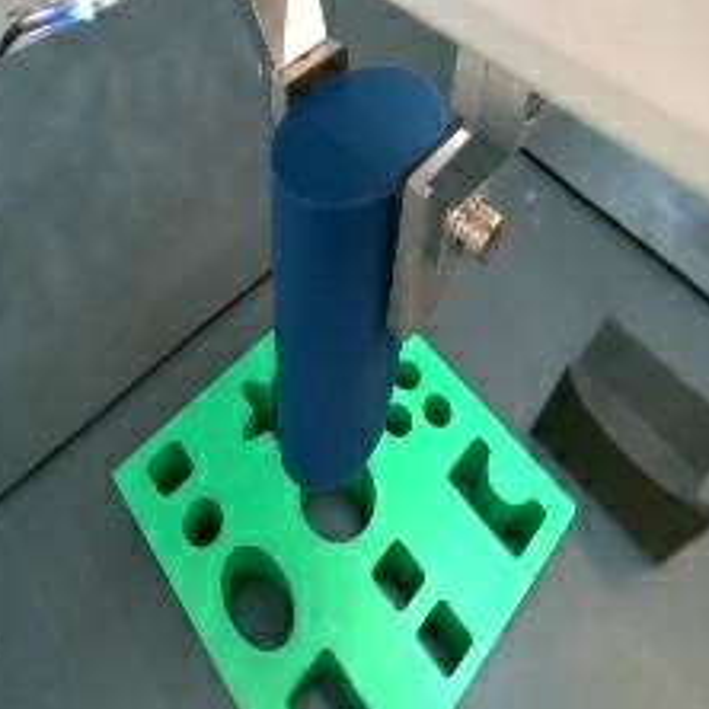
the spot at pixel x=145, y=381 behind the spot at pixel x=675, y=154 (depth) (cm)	36.0
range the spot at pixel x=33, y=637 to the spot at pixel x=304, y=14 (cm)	35.6
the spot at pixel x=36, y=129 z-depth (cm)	35.4
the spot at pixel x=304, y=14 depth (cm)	13.1
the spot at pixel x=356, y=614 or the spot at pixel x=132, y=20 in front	spot at pixel x=356, y=614
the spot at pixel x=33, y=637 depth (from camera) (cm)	32.8
